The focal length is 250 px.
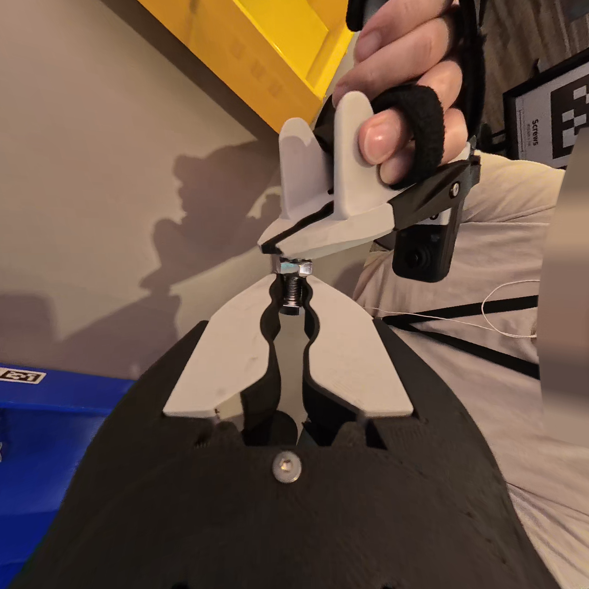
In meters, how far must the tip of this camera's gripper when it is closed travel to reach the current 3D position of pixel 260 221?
0.23

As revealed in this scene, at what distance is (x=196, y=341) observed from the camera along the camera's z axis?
8.5 cm

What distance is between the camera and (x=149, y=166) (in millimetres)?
270

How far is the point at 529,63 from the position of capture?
87.74 inches

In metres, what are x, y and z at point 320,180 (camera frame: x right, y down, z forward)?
(0.015, -0.067, 0.144)

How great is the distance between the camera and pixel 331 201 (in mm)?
145

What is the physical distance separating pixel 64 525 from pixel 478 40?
0.21 meters

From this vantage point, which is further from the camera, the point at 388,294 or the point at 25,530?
the point at 388,294

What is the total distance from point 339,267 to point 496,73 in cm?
276.3

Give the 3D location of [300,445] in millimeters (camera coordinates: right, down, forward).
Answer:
(10, 249, 407)

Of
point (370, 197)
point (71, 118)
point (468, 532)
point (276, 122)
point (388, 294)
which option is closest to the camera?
point (468, 532)

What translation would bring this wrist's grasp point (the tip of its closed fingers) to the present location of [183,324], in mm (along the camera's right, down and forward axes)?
(-136, 45, 159)

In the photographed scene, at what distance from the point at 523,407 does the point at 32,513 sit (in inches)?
20.19

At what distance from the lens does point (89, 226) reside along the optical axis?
0.816 feet

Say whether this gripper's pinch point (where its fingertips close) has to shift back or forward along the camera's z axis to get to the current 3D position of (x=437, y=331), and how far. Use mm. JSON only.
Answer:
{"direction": "forward", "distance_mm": 200}

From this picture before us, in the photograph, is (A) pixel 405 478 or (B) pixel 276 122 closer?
(A) pixel 405 478

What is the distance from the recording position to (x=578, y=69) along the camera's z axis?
1.768 feet

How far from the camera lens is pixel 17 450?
0.767ft

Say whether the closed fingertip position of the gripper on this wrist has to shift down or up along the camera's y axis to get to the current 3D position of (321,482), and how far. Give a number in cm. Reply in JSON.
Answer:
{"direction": "down", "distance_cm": 4.5}

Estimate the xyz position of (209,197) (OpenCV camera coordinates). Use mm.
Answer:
(-105, -120, 306)

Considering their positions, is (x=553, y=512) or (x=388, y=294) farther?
(x=388, y=294)

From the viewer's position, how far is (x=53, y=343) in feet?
0.79

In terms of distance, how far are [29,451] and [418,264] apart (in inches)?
15.87

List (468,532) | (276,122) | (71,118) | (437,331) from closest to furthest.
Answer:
(468,532), (71,118), (276,122), (437,331)

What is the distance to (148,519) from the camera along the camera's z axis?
43mm

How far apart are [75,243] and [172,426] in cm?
27.4

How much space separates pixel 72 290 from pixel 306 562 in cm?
30.8
